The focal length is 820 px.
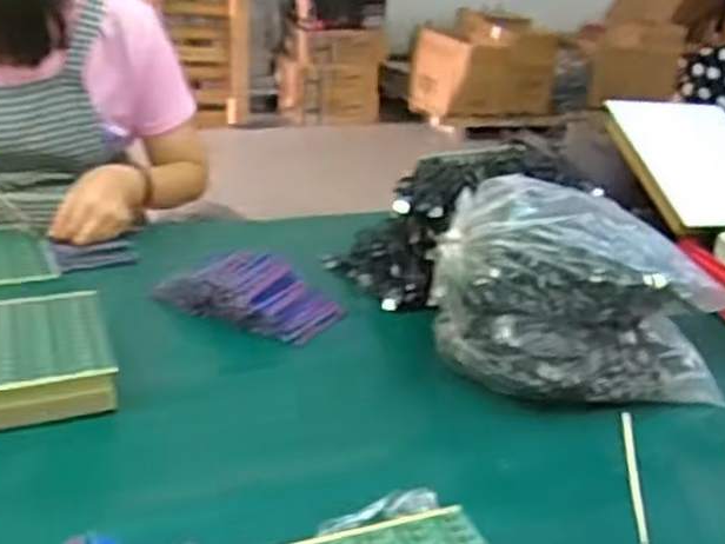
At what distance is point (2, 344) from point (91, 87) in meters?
0.537

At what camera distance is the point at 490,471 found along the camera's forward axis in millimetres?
803

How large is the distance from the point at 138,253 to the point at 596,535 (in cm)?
66.7

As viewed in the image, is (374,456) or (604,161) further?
(604,161)

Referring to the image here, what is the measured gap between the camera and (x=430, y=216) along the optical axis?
3.111 ft

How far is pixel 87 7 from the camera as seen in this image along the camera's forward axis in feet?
3.815

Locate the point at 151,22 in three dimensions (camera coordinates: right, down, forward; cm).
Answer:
(-29.8, -35.3, 118.1)

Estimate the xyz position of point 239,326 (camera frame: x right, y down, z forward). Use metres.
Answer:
(-0.137, 0.061, 0.924)

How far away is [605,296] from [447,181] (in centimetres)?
27.1

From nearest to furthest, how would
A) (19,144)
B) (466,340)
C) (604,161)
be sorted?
(466,340)
(19,144)
(604,161)

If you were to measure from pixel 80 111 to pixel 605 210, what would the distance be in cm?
78.2

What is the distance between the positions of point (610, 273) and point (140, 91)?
0.745 metres

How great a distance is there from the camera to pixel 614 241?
781mm

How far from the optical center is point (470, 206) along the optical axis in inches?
33.24

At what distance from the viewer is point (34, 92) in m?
1.165

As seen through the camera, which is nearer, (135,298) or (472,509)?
(472,509)

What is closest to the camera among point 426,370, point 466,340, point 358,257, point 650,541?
point 650,541

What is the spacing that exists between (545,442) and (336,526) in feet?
0.894

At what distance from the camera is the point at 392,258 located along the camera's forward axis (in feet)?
3.296

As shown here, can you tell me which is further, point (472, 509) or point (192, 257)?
point (192, 257)

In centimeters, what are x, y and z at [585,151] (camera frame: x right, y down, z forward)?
(37.7, -20.4, 136.8)

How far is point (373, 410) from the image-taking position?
2.837 ft

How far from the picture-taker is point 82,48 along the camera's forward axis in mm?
1177
